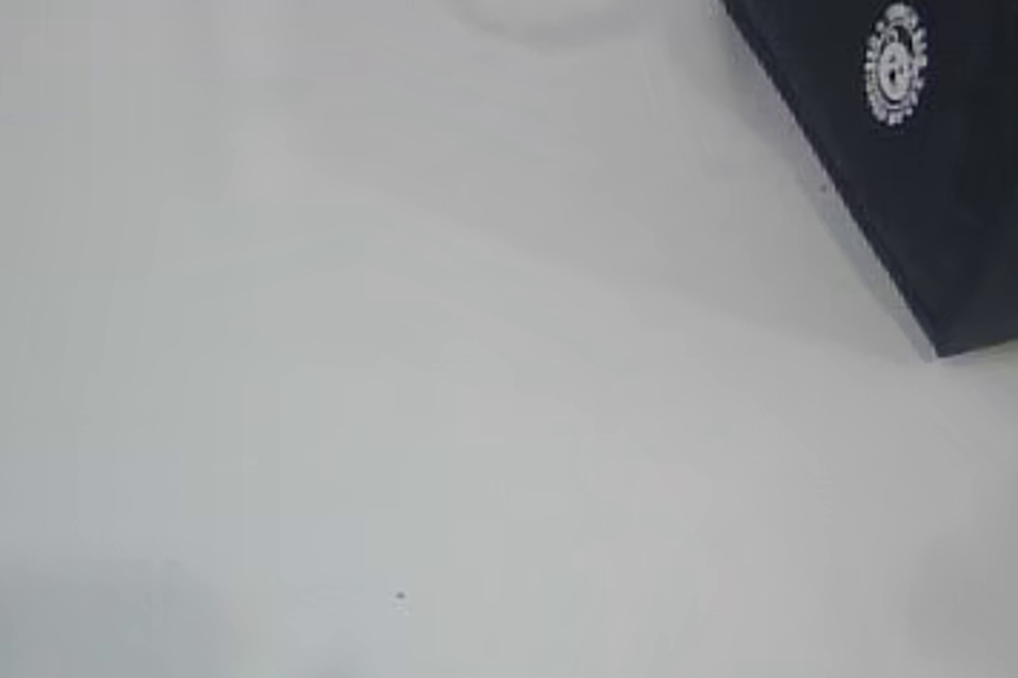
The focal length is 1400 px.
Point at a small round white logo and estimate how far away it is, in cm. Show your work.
Location: (902, 44)
Opposite edges: (896, 4), (896, 124)
Size in pixels = 124 - 4 = 120 px
Real size ~ 3.5 cm
Depth = focal length * real size / size in pixels = 1400 * 3.5 / 120 = 40.8 cm
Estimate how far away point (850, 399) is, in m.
0.446
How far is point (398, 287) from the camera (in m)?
0.501
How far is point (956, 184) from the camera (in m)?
0.415
